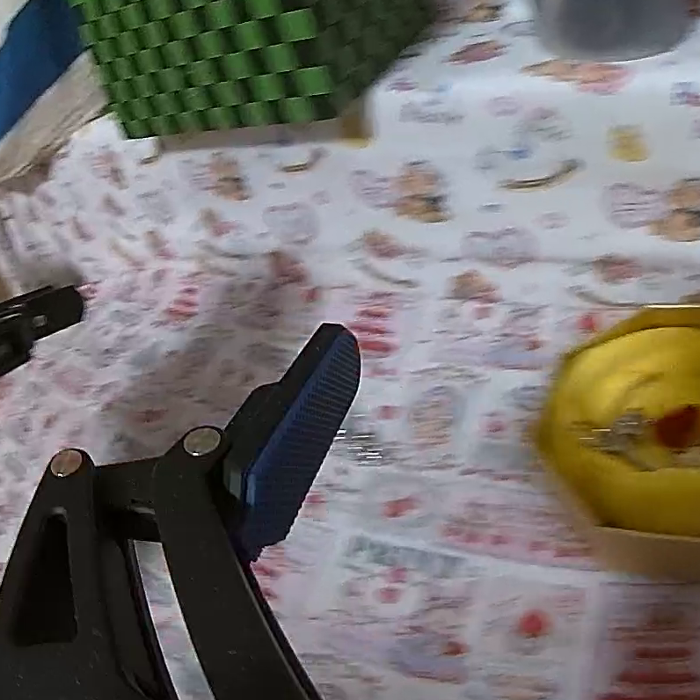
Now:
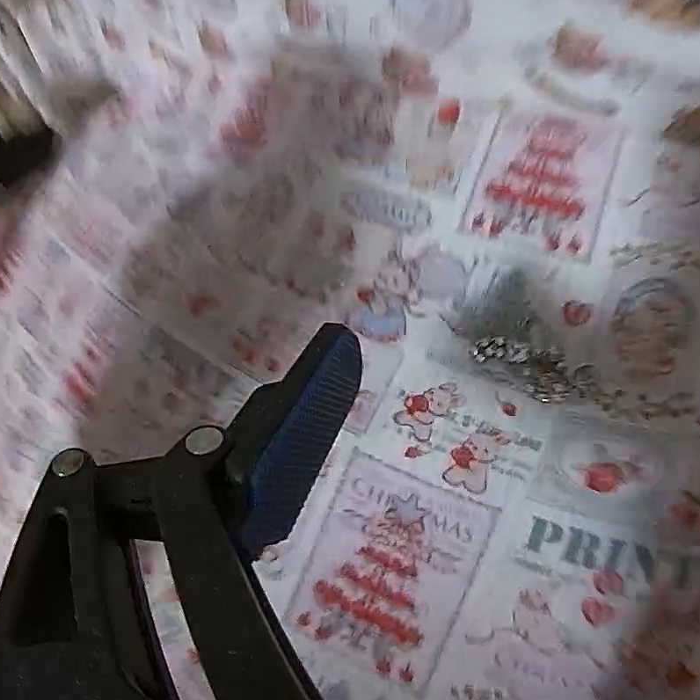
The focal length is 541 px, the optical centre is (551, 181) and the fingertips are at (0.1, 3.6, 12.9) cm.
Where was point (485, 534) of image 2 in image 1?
[323, 547]
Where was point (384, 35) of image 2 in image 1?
[269, 243]
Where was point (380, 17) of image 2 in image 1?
[265, 231]
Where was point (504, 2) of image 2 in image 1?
[332, 218]
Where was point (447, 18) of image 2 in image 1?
[304, 230]
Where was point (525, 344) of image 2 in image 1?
[355, 432]
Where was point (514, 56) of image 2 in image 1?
[348, 253]
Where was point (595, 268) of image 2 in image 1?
[402, 384]
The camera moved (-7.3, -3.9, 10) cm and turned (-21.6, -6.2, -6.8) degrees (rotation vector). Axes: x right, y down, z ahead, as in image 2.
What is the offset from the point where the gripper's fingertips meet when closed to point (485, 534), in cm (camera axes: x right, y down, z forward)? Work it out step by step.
In image 1: (323, 547)
Lens distortion: too large to triangulate
Estimated depth ≈ 14.2 cm
Right of the camera ≈ -2.1 cm
Down from the camera ≈ 11.0 cm
From the fingertips = (right, down, depth) - fingertips = (-2.1, 11.0, 14.2) - (0.1, 3.6, 12.9) = (-2.2, 7.4, 1.3) cm
If I closed now, would that point be between the fingertips? no
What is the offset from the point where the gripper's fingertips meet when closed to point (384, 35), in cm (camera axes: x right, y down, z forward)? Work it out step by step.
In image 1: (269, 243)
Lens distortion: too large to triangulate
Estimated depth ≈ 22.3 cm
Right of the camera ≈ -7.3 cm
Down from the camera ≈ -6.4 cm
From the fingertips = (right, down, depth) - fingertips = (-7.3, -6.4, 22.3) - (0.1, 3.6, 12.9) = (-7.4, -10.0, 9.4) cm
If I closed now, would that point be between the fingertips? no
